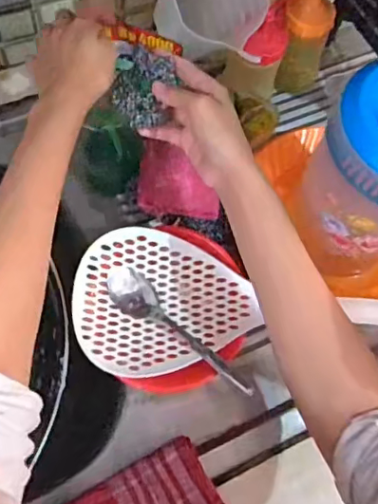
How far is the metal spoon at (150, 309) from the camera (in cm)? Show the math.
Edge pixels: (119, 268), (248, 396)
True size across the view ≈ 16.4 cm
Apparent size = √((248 − 119)² + (396 − 268)²) = 182 px
Focal length ≈ 540 px
Depth = focal length × true size ÷ apparent size = 540 × 16.4 ÷ 182 = 48.7 cm
